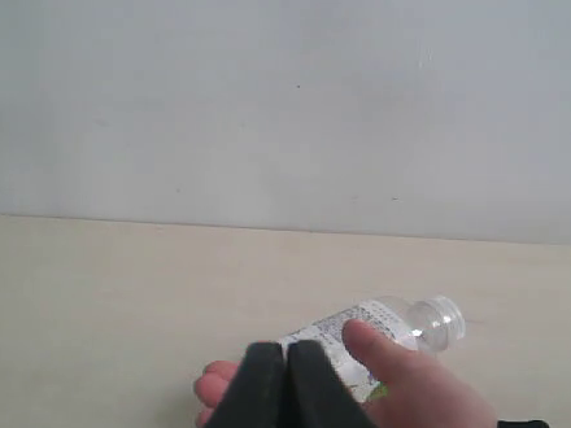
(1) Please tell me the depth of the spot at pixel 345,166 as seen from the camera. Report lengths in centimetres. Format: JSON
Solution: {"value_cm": 66.7}
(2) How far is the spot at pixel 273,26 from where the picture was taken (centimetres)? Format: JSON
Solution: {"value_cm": 61.4}
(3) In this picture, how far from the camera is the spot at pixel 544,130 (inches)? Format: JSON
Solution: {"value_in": 23.4}
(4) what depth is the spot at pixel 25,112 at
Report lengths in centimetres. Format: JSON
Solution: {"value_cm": 74.8}
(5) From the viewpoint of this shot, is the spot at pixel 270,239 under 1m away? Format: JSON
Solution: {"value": true}
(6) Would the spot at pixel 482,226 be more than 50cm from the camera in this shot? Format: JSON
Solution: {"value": true}
